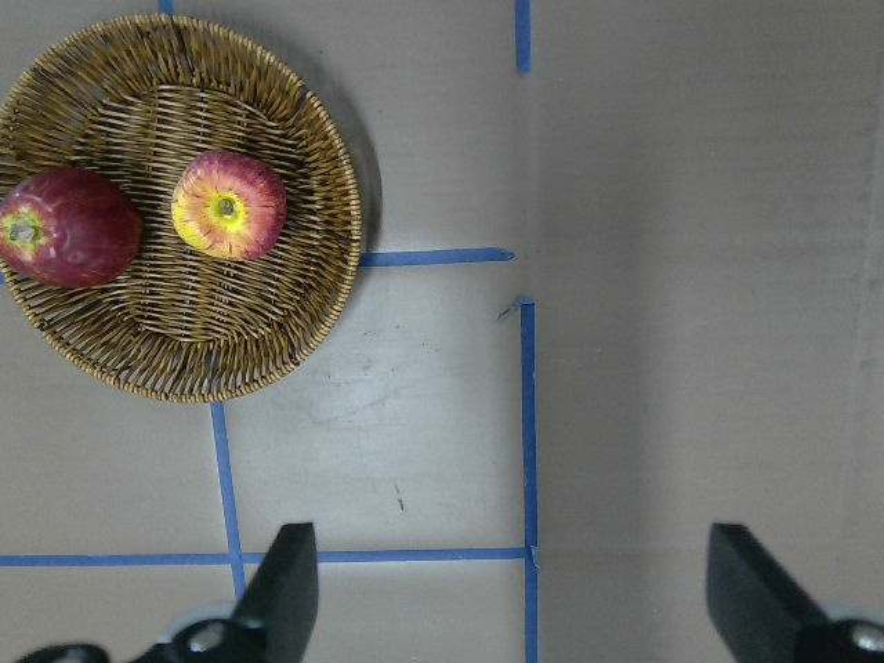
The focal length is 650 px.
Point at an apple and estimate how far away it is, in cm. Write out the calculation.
Pixel: (228, 199)
Edge pixels: (177, 186), (282, 225)
Size in pixels = √((282 - 177)² + (225 - 186)²) = 112 px
True size ≈ 6.6 cm
Depth = focal length · true size / size in pixels = 650 · 6.6 / 112 = 38.3 cm
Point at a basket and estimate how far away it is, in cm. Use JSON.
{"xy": [140, 93], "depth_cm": 43.9}
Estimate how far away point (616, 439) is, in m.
0.50
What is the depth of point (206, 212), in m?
0.40
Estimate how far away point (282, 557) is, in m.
0.13
